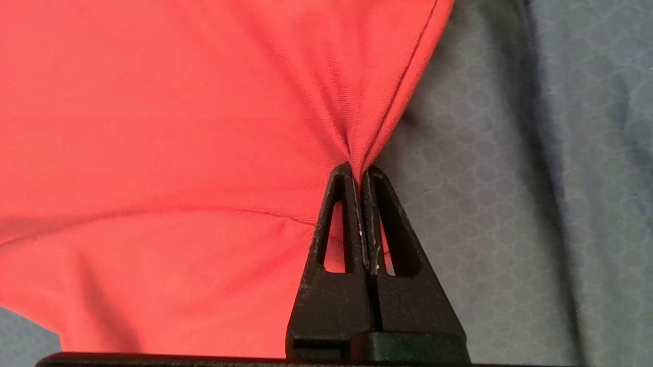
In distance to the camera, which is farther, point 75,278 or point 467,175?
point 75,278

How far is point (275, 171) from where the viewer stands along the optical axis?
120mm

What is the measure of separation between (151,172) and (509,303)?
0.148 m

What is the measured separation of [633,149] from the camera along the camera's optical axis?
4.04 inches

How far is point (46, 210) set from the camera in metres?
0.141

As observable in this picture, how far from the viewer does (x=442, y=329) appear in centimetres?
7.0

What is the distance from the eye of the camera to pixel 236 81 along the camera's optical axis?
11.7 cm

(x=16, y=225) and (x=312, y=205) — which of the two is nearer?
(x=312, y=205)

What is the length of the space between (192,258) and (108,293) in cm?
5.0

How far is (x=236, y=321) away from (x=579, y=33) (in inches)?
6.24

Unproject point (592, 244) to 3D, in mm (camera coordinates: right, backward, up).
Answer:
(88, -109, -20)

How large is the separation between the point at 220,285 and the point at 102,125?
0.265 ft

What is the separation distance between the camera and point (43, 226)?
143mm

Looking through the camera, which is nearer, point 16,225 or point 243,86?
point 243,86

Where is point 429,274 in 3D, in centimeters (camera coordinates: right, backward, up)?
(2.5, -8.1, -2.2)

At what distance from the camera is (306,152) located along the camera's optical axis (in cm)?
11.7

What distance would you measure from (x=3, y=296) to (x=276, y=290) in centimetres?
13.7

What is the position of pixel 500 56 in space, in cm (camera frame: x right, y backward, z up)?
(5.8, -10.9, 4.3)

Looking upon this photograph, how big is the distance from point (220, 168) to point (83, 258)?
81 mm

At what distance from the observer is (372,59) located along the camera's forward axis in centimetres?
10.3

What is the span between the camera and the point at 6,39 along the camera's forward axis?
13.2 cm
